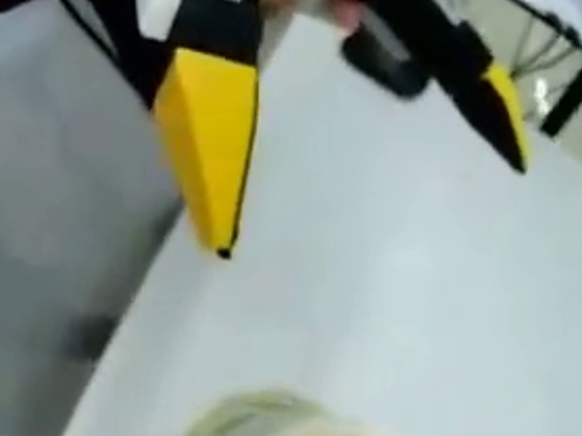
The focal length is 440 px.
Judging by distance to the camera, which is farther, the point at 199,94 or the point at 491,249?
the point at 491,249

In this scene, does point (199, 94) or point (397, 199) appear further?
point (397, 199)

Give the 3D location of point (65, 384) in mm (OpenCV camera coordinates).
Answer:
(-146, 107, 247)

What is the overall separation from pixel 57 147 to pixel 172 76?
0.502 ft

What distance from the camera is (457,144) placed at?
43.4cm

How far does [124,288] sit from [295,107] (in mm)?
222

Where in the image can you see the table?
(576, 345)

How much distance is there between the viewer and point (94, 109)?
23.7cm

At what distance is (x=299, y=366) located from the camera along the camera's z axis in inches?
10.71

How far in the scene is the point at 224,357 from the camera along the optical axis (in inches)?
10.33

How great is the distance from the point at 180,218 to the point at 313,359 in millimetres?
134

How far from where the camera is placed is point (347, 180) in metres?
0.36

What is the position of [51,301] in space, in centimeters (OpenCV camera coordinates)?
(-14.3, 4.7, 23.4)

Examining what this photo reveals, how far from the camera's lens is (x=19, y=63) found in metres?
0.19

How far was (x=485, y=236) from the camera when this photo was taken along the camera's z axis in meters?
0.38

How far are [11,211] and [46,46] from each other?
0.303 feet

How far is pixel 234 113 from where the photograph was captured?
105mm

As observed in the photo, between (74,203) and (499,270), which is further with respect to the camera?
(499,270)
